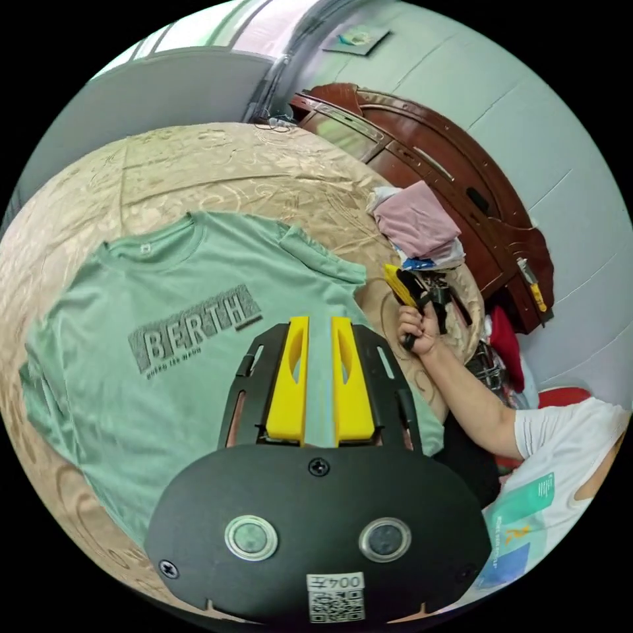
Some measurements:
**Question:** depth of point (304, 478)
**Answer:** 4.3 centimetres

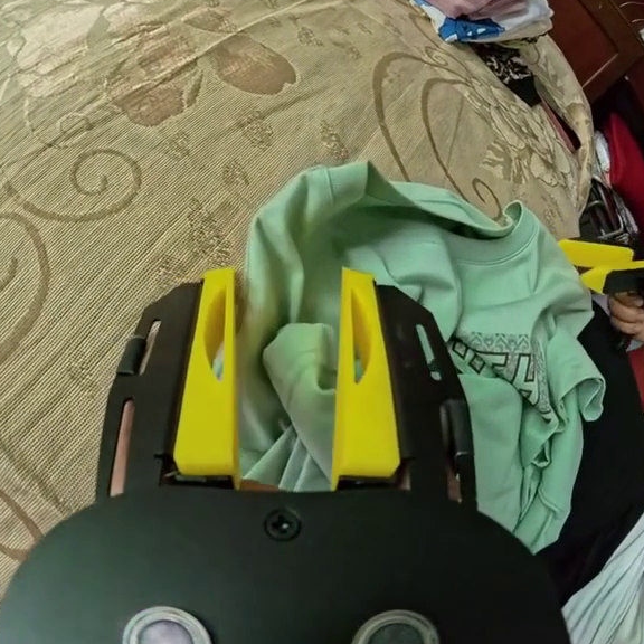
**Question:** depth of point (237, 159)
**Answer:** 18.0 centimetres

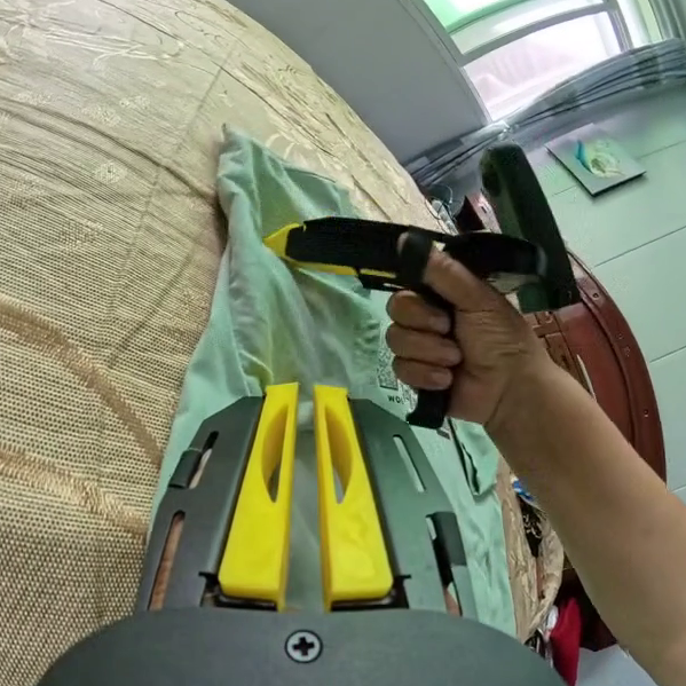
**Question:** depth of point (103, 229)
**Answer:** 13.2 centimetres

